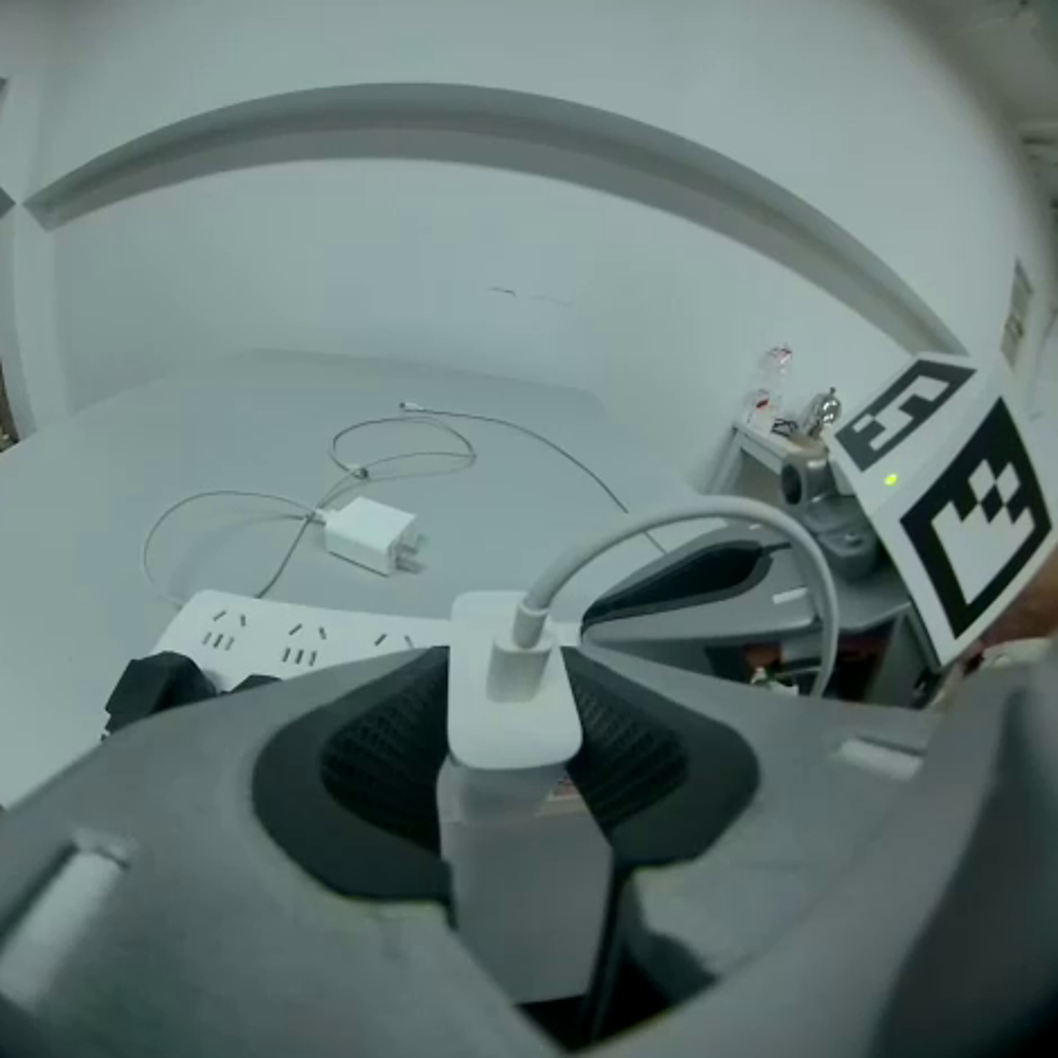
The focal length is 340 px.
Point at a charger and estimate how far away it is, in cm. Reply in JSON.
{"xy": [365, 532], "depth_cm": 22.1}
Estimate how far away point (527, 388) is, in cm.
85.3
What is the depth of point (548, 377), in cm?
100.2
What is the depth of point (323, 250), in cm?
81.7
